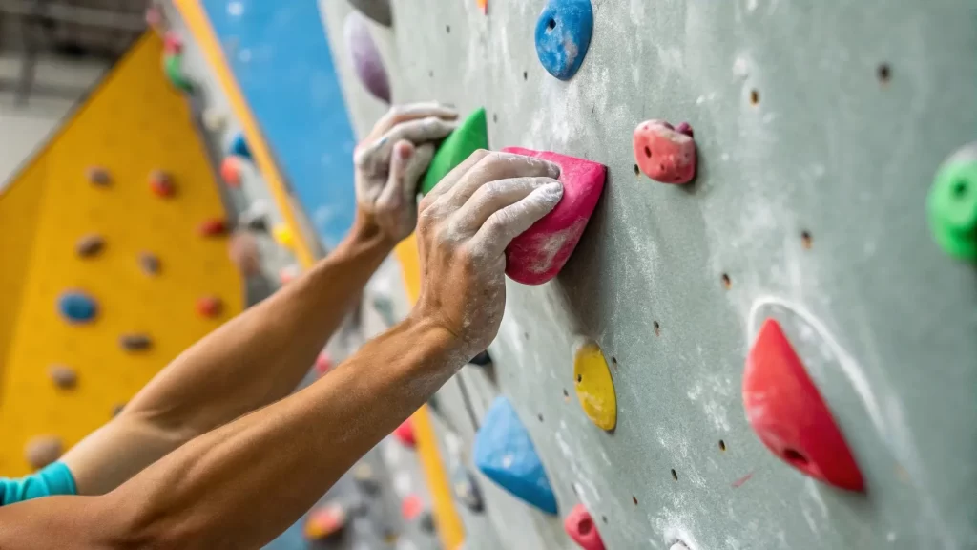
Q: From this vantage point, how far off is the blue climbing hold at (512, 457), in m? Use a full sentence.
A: Seen from the camera, the blue climbing hold at (512, 457) lies at a depth of 1.321 m.
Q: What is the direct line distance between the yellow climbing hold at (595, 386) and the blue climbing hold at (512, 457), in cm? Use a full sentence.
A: The vector from the yellow climbing hold at (595, 386) to the blue climbing hold at (512, 457) has a length of 30.4 cm.
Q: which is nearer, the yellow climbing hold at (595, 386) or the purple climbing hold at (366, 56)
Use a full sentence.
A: Weighing the yellow climbing hold at (595, 386) against the purple climbing hold at (366, 56) for camera distance, the nearer is the yellow climbing hold.
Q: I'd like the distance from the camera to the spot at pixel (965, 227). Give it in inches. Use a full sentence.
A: The depth of the spot at pixel (965, 227) is 26.0 in.
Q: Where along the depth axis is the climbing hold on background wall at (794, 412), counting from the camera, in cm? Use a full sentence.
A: The distance from the camera to the climbing hold on background wall at (794, 412) is 77.8 cm.
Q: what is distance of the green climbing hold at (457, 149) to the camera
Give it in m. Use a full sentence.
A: The green climbing hold at (457, 149) lies at roughly 1.141 m from the camera.
